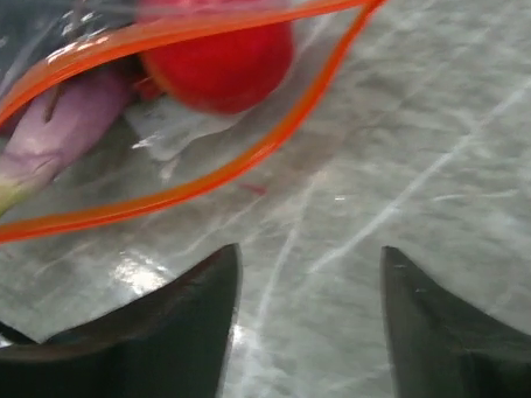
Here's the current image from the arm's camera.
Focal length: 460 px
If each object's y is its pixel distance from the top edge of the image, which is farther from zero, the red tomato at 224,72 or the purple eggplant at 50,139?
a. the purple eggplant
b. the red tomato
a.
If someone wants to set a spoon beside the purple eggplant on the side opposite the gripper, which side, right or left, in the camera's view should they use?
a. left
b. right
a.
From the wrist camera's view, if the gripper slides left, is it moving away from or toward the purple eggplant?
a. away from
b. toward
b.
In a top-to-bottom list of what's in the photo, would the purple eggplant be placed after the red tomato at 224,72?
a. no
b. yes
b.
